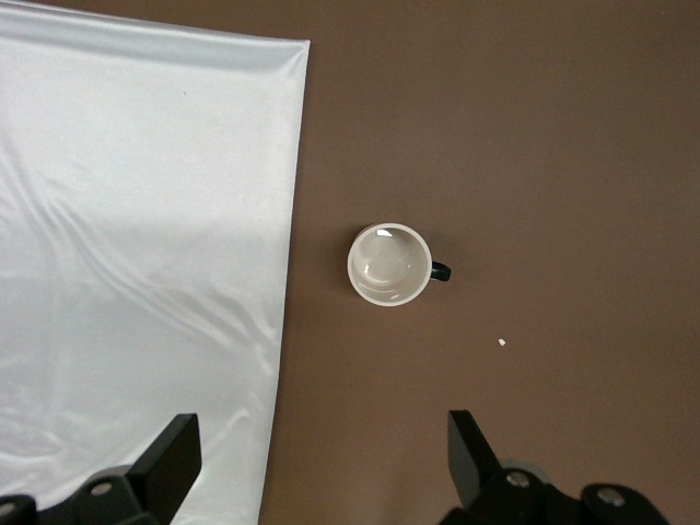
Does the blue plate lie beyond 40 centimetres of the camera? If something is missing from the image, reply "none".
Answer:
none
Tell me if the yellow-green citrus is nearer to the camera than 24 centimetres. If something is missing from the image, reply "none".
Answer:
none
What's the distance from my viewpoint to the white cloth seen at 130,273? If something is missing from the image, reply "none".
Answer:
55.9 centimetres
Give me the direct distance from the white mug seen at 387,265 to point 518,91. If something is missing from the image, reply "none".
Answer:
27.4 centimetres
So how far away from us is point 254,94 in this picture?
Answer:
52.6 centimetres
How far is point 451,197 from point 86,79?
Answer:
48.1 centimetres
